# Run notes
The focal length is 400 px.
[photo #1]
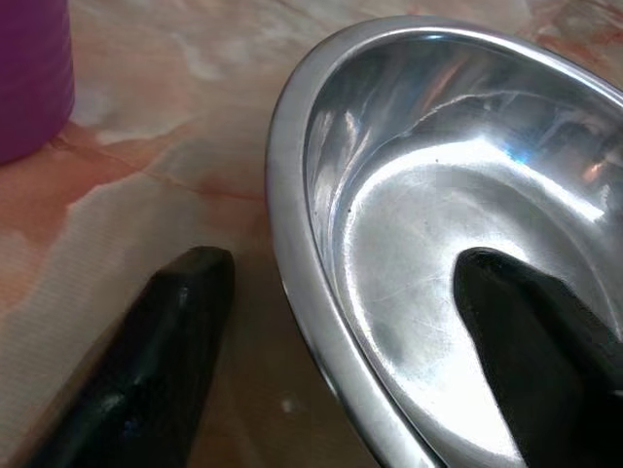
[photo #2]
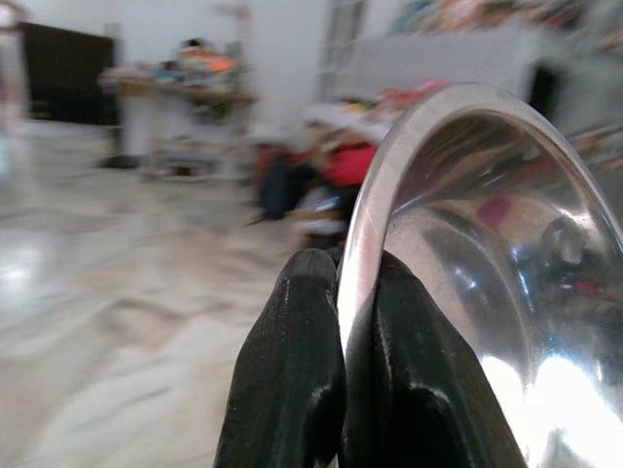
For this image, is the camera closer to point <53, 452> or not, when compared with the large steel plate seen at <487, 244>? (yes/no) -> No.
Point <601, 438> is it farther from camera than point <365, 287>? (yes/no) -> Yes.
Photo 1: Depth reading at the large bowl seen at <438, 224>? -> Estimated at 15 cm.
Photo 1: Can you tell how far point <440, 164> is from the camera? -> About 16 cm.
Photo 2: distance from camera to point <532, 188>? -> Close to 16 cm.
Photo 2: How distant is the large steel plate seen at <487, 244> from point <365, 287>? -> Close to 11 cm.
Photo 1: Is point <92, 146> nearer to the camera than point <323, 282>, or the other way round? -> That would be point <323, 282>.
